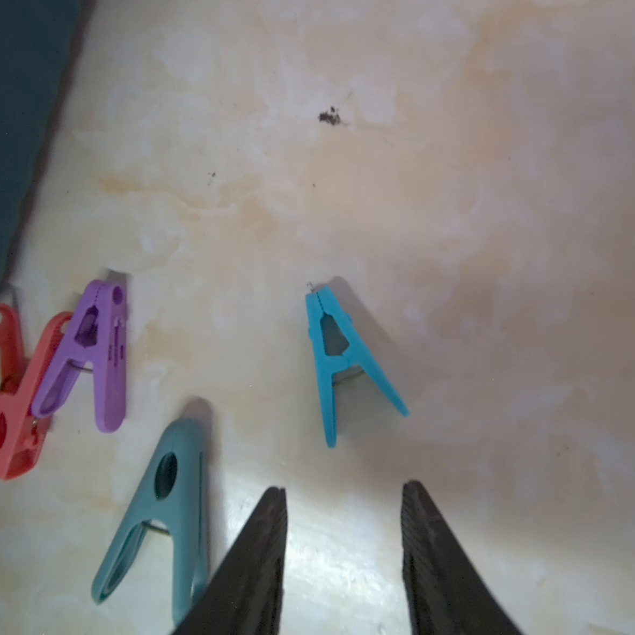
Prompt: If the photo were rotated 90 degrees clockwise, would the teal clothespin seen at column 169, row 499 appear above or below the red clothespin seen at column 11, row 430?
Response: Below

Prompt: In which direction, rightward or leftward from the camera, would a sideways sweep of the teal clothespin seen at column 169, row 499 bring it into contact with the red clothespin seen at column 11, row 430?
Response: Leftward

Prompt: If the photo is cropped starting at the lower edge, would the teal clothespin seen at column 169, row 499 be removed before the purple clothespin seen at column 94, row 341?
Response: Yes

Prompt: Once the picture is rotated 180 degrees, which would have the larger top-origin y pixel value, the teal clothespin seen at column 169, row 499 or the purple clothespin seen at column 94, row 341?
Response: The purple clothespin

